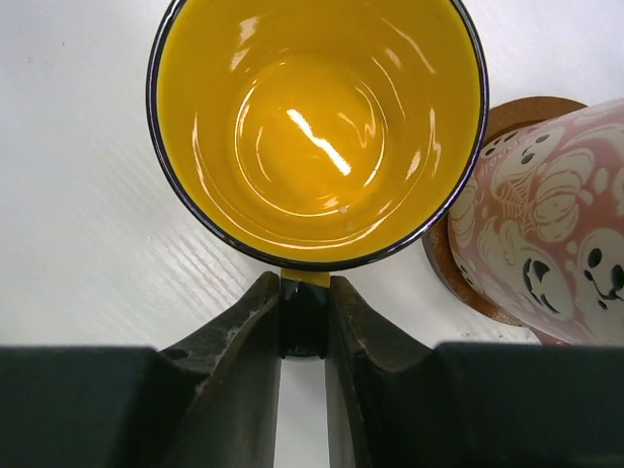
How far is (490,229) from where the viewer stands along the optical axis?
14.0 cm

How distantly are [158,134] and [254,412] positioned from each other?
0.075 m

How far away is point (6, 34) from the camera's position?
173mm

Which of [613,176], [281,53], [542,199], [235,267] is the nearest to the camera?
[613,176]

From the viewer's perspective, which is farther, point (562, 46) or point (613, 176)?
point (562, 46)

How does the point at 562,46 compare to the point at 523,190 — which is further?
the point at 562,46

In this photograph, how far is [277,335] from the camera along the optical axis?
123 mm

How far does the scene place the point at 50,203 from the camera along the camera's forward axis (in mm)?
181

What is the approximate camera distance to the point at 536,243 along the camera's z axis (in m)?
0.114

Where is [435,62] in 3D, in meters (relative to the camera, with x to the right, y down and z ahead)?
(0.038, -0.052, 0.121)

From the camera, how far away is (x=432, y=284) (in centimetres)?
19.6

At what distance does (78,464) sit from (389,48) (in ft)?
0.443

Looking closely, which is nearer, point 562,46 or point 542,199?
point 542,199

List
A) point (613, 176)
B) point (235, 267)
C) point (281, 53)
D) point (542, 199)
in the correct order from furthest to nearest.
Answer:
point (235, 267) > point (281, 53) > point (542, 199) > point (613, 176)

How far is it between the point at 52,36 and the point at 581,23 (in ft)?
0.808

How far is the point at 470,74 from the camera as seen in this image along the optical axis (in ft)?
0.361

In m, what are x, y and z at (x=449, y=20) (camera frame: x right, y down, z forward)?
(0.038, -0.059, 0.109)

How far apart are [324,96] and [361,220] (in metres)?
0.049

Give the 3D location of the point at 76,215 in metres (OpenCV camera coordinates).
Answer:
(-0.109, -0.009, 0.182)

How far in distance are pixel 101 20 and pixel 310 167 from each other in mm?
119

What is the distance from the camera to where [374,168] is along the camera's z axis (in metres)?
0.153

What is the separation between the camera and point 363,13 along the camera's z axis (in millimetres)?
124

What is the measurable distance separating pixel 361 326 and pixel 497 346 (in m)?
0.058
